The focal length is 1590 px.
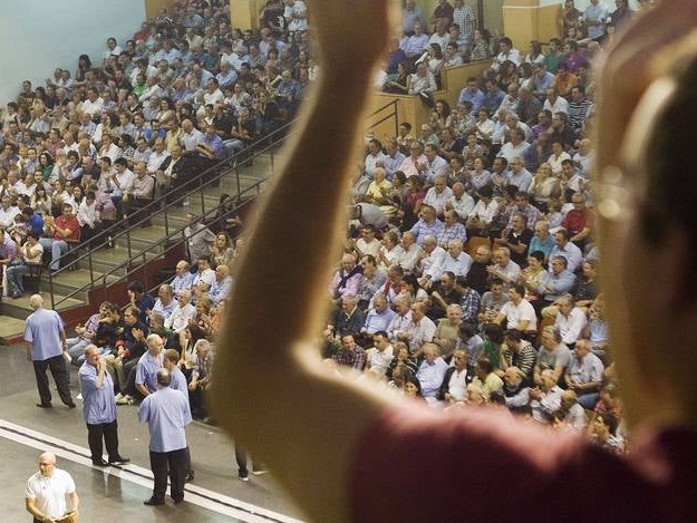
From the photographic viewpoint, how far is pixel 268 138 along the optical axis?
21.4 meters

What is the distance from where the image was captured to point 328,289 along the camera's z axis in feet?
3.34

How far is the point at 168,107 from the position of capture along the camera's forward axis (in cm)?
2247

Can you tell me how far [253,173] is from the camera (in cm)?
2115

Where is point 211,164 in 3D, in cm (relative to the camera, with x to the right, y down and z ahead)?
(-184, -130, 2120)

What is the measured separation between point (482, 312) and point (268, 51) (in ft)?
31.5

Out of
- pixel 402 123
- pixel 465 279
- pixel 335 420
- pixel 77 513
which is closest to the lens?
pixel 335 420

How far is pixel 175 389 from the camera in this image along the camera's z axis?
13.5m

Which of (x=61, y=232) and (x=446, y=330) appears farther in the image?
(x=61, y=232)

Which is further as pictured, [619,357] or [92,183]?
[92,183]

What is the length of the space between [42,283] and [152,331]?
4332 mm

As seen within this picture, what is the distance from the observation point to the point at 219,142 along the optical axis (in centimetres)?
2124

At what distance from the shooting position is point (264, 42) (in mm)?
23214

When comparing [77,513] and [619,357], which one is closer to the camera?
[619,357]

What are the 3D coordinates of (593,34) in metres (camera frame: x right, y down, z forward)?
(3.00, -2.78, 19.41)

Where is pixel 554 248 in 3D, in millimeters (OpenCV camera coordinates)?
(1914, -126, 14793)

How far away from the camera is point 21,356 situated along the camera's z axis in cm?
1873

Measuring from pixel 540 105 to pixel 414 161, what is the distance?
155 cm

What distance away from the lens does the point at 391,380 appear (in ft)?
45.2

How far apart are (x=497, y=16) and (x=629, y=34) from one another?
71.9 ft

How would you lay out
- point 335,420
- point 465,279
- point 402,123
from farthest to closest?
point 402,123 → point 465,279 → point 335,420

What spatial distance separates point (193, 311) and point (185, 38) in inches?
395

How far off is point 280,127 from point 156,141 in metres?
1.69
